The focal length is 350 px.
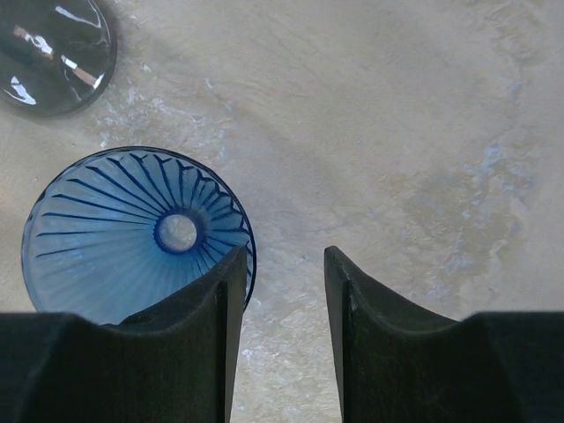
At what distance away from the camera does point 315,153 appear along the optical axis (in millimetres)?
222

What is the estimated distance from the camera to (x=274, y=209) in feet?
0.737

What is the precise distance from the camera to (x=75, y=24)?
0.202 meters

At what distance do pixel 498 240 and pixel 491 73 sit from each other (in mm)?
111

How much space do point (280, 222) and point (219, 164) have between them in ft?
0.176

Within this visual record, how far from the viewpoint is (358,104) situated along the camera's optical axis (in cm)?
22.0

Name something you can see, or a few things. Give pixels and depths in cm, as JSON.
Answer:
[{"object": "blue dripper", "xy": [115, 229], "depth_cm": 20.1}]

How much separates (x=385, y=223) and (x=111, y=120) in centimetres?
18.6

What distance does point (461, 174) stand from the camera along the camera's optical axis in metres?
0.229

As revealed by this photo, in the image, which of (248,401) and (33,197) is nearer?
(33,197)

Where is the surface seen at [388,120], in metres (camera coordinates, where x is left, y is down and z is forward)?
(-0.064, -0.062, 0.222)

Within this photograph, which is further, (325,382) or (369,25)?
(325,382)

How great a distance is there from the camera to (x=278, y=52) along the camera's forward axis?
0.213m

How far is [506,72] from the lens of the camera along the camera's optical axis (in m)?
0.222

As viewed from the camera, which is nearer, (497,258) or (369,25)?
(369,25)

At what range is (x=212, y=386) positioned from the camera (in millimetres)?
81

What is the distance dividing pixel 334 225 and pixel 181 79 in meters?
0.132

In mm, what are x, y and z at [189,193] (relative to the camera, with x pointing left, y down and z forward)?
(57, -13, 201)
